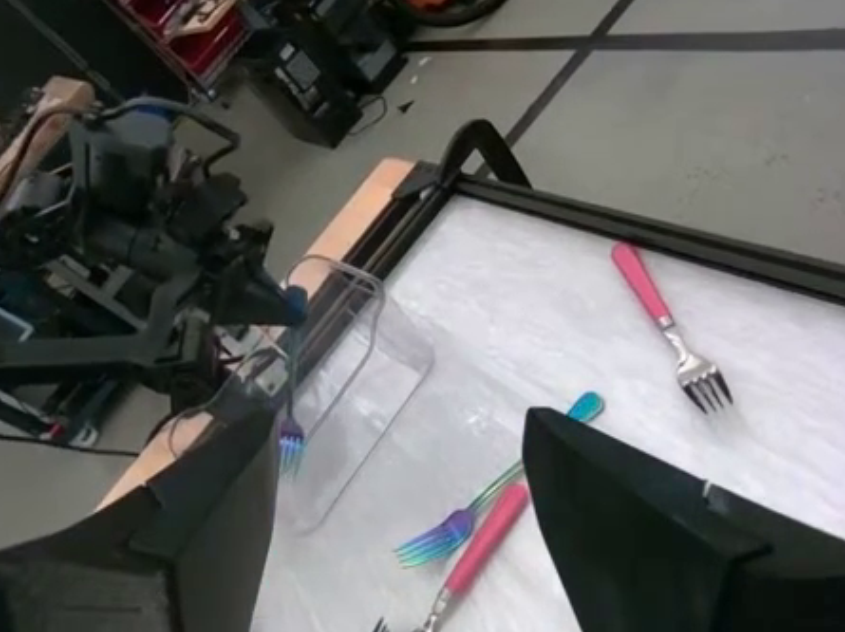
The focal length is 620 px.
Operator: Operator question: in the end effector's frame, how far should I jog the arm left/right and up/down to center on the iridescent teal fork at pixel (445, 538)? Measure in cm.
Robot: 7.4 cm to the right / 27.8 cm down
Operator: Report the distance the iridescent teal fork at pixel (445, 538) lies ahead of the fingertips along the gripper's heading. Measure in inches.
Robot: 12.1 in
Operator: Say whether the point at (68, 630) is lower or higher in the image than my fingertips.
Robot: lower
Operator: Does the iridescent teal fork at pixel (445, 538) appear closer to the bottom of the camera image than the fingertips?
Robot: yes
